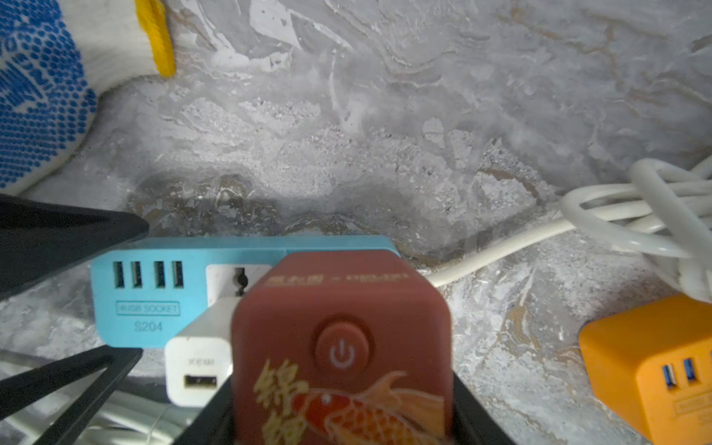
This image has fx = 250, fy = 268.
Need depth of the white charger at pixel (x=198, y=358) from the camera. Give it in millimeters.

Its depth is about 92 millimeters.

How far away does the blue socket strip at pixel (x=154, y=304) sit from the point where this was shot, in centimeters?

12.4 centimeters.

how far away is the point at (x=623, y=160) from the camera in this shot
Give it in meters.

Its depth is about 0.143 meters.

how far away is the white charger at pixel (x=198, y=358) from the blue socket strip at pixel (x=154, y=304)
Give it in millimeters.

They're about 53 millimeters apart.

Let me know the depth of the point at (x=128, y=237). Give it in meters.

I'd estimate 0.124 meters.

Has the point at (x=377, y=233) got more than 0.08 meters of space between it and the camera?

yes

